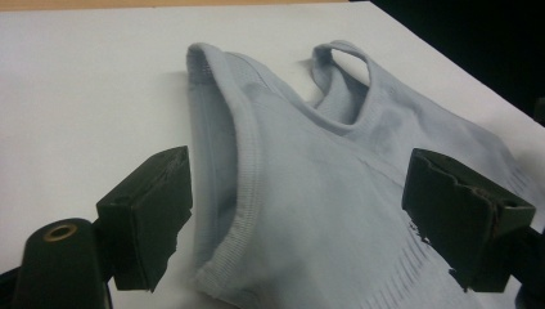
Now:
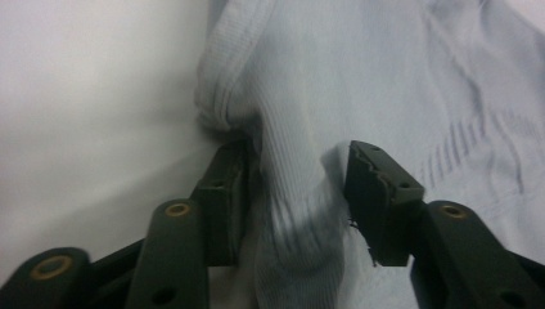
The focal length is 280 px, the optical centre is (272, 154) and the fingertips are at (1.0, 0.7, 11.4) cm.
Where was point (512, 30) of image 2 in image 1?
[446, 126]
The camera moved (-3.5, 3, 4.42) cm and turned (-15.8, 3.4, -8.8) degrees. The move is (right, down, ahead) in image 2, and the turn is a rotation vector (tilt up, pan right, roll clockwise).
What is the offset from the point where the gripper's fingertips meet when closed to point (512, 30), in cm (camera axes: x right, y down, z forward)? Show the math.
In image 1: (446, 126)
Lens distortion: small
With the camera's turn undone = (446, 126) rotated by (15.8, -3.4, 8.8) degrees = (440, 74)
Disparity in x = 440 − 512 = -72 px
Pixels from centre = 440 − 272 = 168 px
Depth = (focal length × move right − pixels from centre × move ahead) / disparity = (280 × (-3.5) − 168 × 4.42) / (-72) = (-980 − 742.56) / (-72) = -1722.56 / (-72) = 23.9 cm
Right of the camera ≈ 20.7 cm
Down from the camera ≈ -10.7 cm
Offset = (right, down, depth) − fingertips = (20.7, -10.7, 23.9) − (1.0, 0.7, 11.4) = (19.7, -11.4, 12.5) cm
Would closing now pinch that exact spot? no
